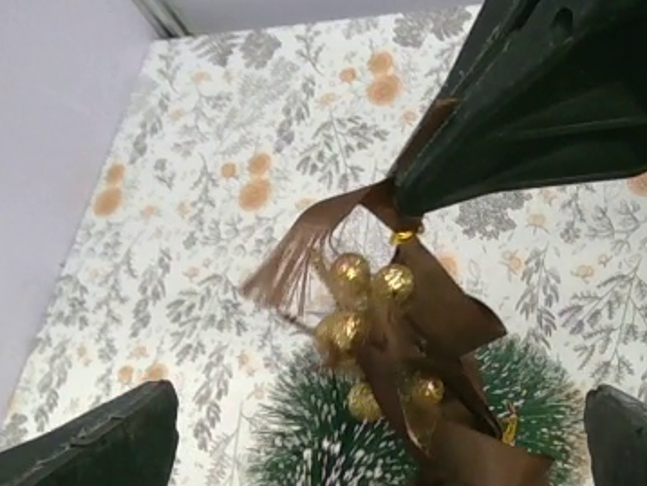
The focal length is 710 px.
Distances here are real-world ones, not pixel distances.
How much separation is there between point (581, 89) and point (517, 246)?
451mm

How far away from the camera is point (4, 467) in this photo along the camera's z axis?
97 mm

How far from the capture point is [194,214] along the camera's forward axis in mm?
809

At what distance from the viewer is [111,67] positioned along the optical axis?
928 millimetres

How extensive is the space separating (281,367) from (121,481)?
0.552 m

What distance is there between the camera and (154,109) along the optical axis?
92.4 centimetres

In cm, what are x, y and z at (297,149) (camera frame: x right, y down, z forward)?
(-2.7, -10.2, 79.5)

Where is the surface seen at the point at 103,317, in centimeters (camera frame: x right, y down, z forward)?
(-23.8, 8.2, 78.6)

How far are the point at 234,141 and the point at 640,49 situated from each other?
27.15 inches

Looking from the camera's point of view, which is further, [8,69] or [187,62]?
[187,62]

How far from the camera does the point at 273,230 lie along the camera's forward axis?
0.752 m

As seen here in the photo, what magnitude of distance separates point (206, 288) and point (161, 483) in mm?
616

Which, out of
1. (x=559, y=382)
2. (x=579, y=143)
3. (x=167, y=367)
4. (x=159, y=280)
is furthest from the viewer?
(x=159, y=280)

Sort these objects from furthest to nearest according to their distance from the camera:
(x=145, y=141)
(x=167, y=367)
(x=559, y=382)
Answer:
(x=145, y=141) → (x=167, y=367) → (x=559, y=382)

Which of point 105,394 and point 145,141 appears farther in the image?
point 145,141

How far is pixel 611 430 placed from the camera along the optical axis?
124 millimetres

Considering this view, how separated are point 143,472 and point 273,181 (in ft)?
2.181

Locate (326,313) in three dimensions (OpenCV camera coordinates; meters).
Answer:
(0.001, 0.023, 0.224)

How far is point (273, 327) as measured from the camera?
69.1 cm

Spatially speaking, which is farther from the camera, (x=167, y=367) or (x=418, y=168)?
(x=167, y=367)

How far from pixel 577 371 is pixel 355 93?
0.404 meters

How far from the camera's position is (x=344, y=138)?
776 millimetres

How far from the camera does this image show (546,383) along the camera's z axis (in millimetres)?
553
